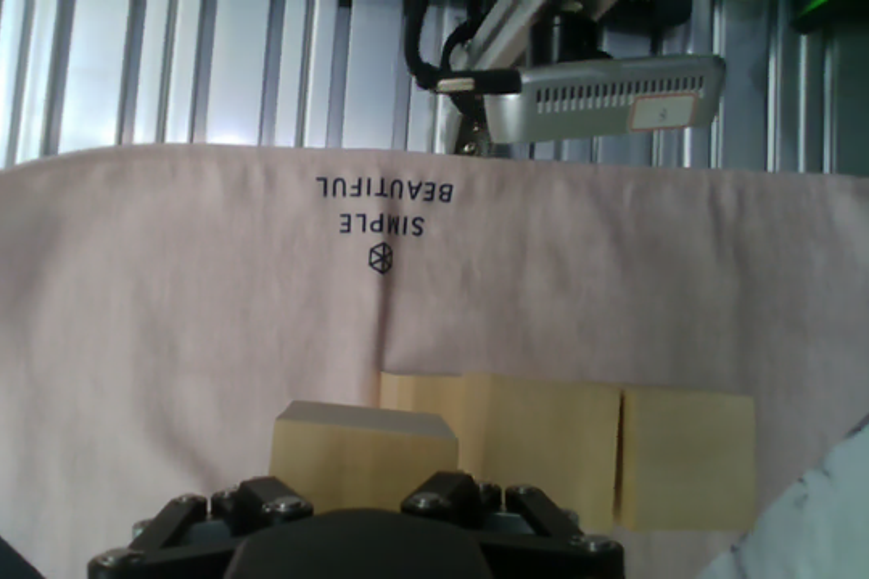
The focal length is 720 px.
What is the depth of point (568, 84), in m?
0.251
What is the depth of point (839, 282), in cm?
46.4
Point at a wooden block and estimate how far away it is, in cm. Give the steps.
Pixel: (689, 427)
Edge pixels: (687, 391), (687, 529)
Span in the image = 529 - 391 = 138 px
Real span ≈ 5.9 cm
Distance from the camera = focal length · real span / span in the image = 720 · 5.9 / 138 = 30.8 cm
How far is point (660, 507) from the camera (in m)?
0.314
